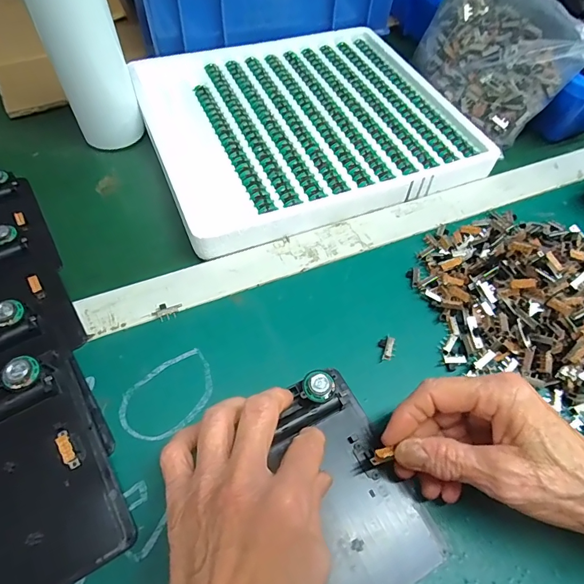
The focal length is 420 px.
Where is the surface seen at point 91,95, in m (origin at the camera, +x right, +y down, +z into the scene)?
(-0.195, -0.190, 0.403)

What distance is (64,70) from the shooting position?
0.384 m

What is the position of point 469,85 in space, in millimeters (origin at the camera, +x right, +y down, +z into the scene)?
(194, -226, 455)

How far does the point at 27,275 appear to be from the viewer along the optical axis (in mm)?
329

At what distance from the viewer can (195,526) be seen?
0.198m

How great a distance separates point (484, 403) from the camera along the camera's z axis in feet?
0.733

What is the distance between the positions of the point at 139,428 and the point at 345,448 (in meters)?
0.137

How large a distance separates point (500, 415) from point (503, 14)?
0.430 metres

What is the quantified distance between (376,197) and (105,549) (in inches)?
13.44

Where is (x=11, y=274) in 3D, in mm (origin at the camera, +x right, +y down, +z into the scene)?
(-222, -14, 329)

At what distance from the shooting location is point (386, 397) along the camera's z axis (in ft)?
0.972

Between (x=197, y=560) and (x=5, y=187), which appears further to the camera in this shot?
(x=5, y=187)

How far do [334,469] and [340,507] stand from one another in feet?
0.072

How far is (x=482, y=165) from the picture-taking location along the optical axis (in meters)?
0.430

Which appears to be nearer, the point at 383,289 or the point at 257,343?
the point at 257,343

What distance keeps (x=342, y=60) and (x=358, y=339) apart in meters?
0.387

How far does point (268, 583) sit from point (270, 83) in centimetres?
48.0

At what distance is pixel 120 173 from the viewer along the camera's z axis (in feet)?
1.391

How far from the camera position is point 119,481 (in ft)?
0.840

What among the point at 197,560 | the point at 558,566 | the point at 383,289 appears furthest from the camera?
the point at 383,289

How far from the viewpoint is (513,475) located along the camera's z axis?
0.677 feet

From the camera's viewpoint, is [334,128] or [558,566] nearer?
[558,566]

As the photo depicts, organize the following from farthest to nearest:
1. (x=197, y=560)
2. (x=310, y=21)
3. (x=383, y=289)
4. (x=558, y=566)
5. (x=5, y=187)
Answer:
1. (x=310, y=21)
2. (x=5, y=187)
3. (x=383, y=289)
4. (x=558, y=566)
5. (x=197, y=560)
